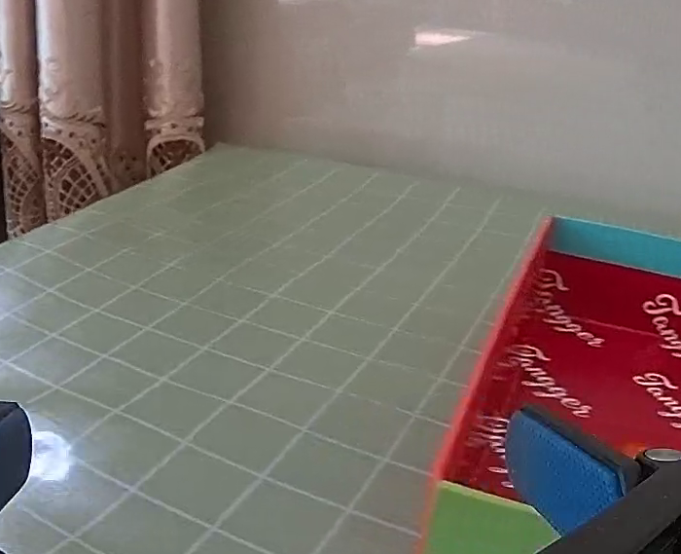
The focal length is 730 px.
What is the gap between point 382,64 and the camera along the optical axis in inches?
25.51

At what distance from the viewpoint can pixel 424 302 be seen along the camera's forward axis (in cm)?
40.8

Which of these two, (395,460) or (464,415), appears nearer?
(464,415)

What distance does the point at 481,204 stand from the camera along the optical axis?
1.835 ft

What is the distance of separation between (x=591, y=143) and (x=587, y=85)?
1.96 inches

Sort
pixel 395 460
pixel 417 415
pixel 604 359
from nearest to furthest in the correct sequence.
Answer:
pixel 395 460 → pixel 417 415 → pixel 604 359

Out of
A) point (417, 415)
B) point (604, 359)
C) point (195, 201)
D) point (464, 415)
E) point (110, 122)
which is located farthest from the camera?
point (110, 122)

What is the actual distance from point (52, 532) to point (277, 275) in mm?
232

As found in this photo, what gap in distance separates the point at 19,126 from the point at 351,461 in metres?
0.528

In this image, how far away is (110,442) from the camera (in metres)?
0.277

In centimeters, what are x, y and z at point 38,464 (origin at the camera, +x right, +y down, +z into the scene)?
(-11.6, 7.5, 26.1)

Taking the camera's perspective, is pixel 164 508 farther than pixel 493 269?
No

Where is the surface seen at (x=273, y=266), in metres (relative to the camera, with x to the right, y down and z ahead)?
(-0.040, -0.006, 0.441)

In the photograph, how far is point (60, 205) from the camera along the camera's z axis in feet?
2.171

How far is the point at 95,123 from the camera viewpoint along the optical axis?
65.3 cm

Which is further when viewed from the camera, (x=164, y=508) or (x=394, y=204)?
(x=394, y=204)

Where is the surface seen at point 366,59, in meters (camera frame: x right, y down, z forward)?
(0.026, -0.200, 0.655)

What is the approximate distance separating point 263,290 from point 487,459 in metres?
0.177

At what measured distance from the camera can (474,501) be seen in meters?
0.183

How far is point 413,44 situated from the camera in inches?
24.72

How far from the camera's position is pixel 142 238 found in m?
0.466

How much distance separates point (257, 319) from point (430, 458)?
134 millimetres

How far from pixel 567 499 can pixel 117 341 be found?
27.9 cm
